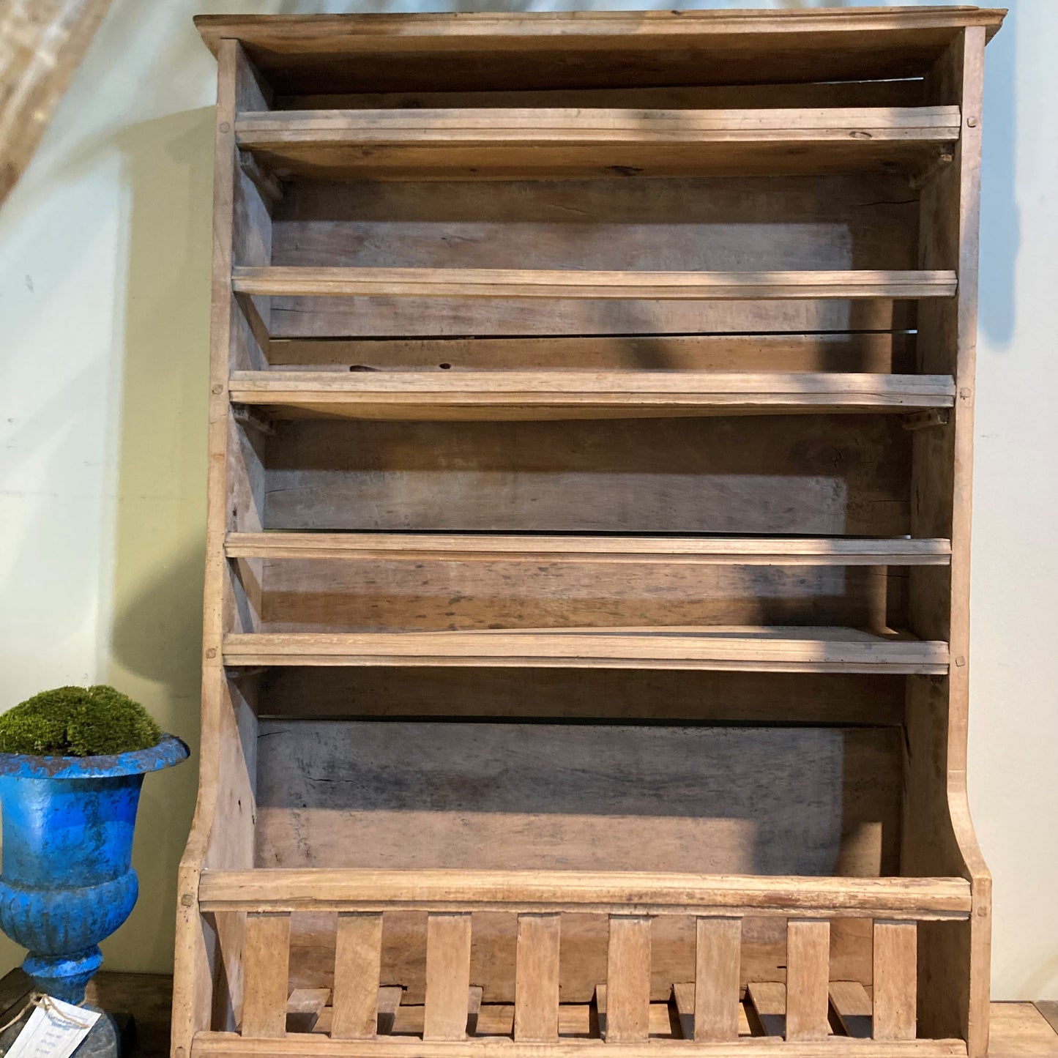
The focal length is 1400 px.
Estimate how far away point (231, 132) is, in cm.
200.3
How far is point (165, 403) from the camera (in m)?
2.259
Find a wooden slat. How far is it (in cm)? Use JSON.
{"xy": [580, 894], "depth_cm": 187.5}
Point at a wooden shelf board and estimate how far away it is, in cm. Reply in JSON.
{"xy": [575, 31], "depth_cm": 199.4}
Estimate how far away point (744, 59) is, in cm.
209.3
